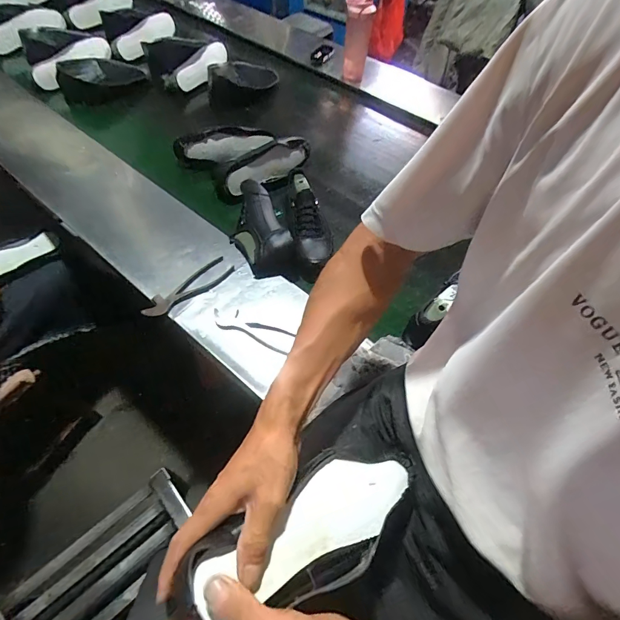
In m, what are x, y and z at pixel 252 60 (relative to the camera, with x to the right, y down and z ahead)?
(-0.198, -0.863, 1.298)

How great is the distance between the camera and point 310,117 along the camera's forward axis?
1448mm

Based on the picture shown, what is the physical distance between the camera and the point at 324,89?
1.429 metres

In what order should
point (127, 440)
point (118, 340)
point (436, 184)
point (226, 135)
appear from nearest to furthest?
point (436, 184), point (226, 135), point (118, 340), point (127, 440)

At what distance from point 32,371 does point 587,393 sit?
3.876 ft

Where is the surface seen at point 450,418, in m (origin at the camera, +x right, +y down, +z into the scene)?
(0.129, 0.099, 0.344)

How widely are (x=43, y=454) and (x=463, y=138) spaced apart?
1.360 m

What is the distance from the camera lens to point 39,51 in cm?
129.2

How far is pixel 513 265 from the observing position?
0.286 meters

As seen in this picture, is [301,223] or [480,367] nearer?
[480,367]

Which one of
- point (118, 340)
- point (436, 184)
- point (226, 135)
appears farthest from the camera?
point (118, 340)

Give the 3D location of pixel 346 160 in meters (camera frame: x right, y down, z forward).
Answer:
(0.109, -0.445, 1.116)

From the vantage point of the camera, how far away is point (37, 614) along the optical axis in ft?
2.744

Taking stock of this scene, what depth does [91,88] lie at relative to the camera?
3.953 feet

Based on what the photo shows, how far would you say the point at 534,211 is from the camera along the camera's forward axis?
256 mm

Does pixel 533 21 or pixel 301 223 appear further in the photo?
pixel 301 223

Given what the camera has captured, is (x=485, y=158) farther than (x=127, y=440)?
No

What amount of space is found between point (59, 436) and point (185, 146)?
3.084ft

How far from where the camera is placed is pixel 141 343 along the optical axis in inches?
48.24

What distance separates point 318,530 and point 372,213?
1.004 feet

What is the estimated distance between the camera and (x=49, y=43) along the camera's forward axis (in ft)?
4.292

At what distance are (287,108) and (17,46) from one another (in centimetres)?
97.0

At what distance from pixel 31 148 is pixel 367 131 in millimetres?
1042
